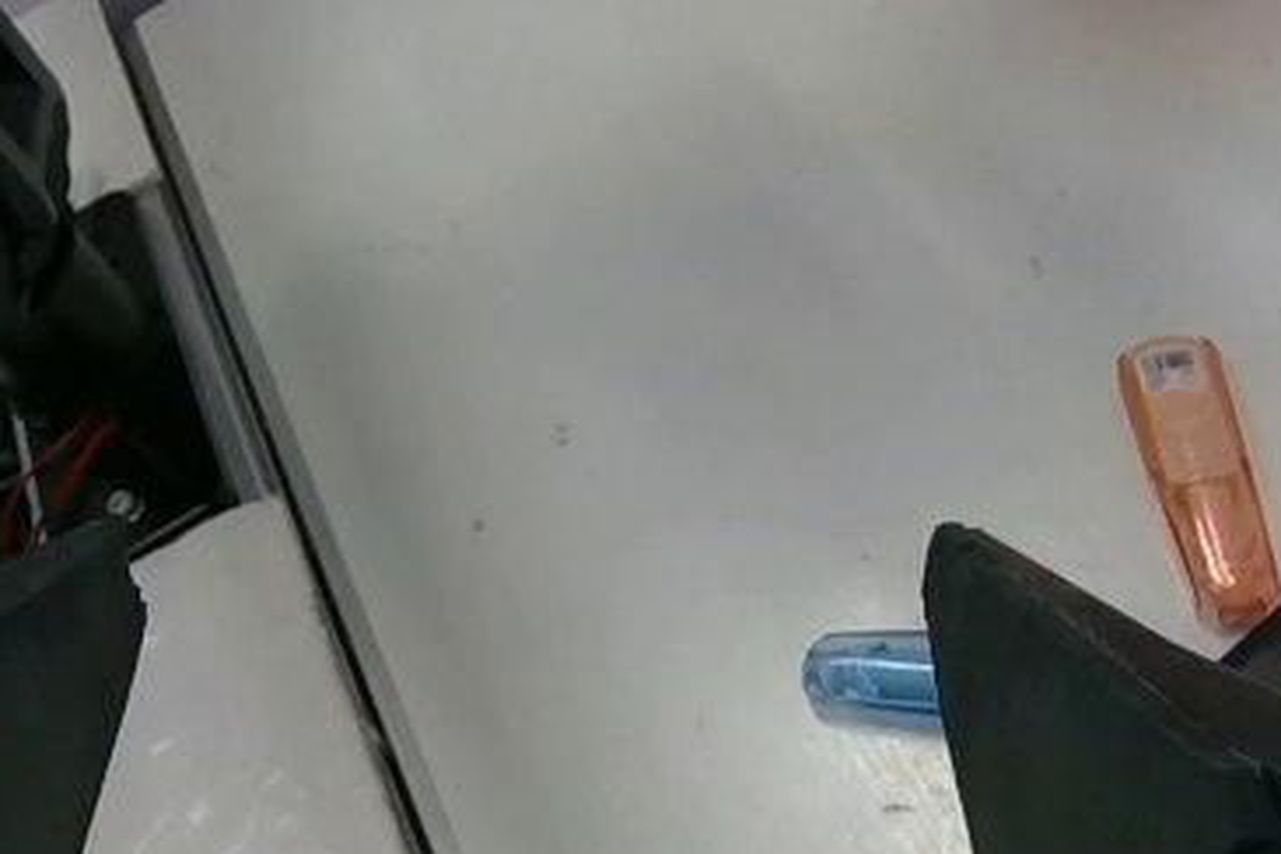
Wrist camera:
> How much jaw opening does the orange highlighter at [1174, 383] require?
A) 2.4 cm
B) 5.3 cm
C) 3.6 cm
A
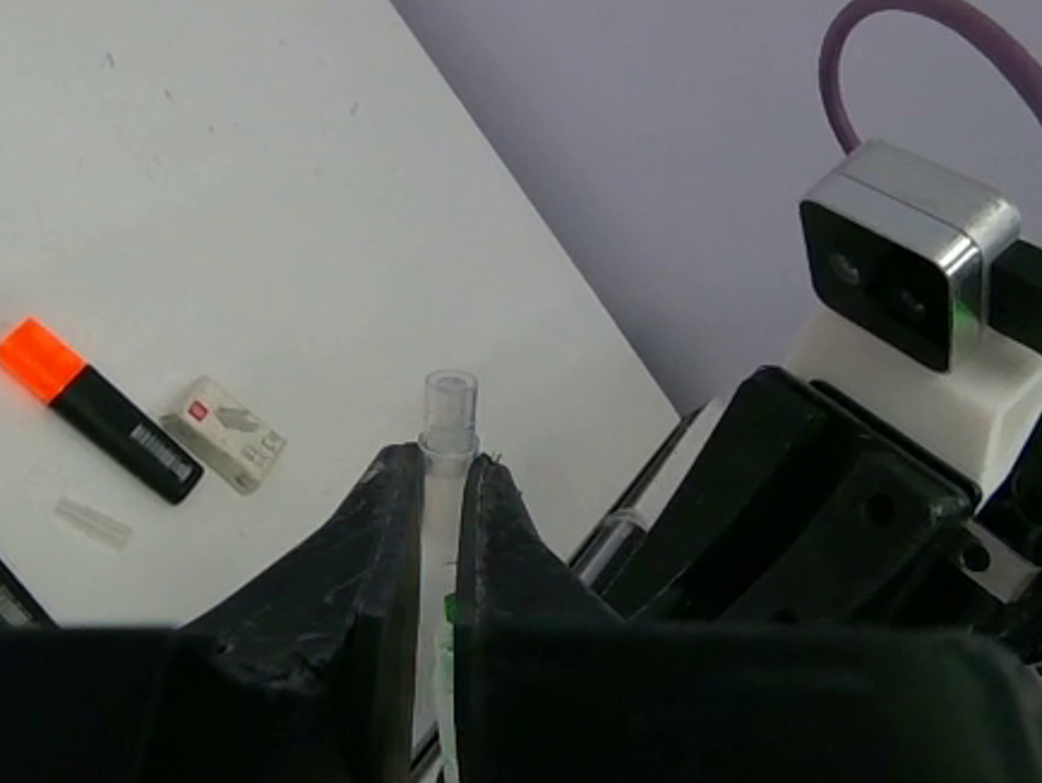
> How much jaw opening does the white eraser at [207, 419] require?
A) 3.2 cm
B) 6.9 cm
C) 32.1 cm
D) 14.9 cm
A
